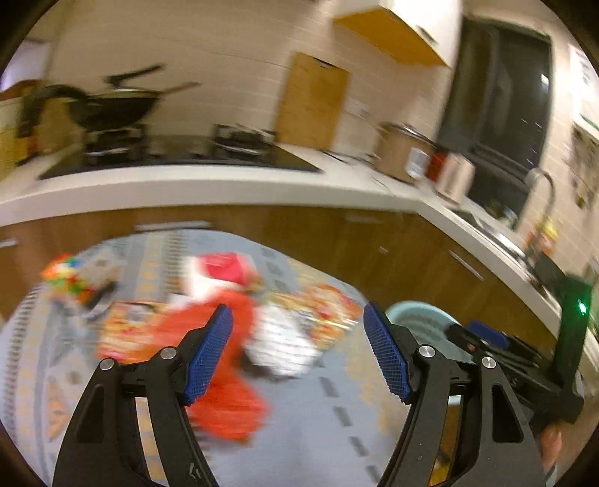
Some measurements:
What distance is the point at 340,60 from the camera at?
81.6 centimeters
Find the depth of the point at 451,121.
104.0 centimeters
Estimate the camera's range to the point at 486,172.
89.7 centimeters
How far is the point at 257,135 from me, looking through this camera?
64.4 centimeters
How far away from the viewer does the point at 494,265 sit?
49.1 centimeters
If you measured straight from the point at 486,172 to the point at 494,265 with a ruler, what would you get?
76.6 centimeters
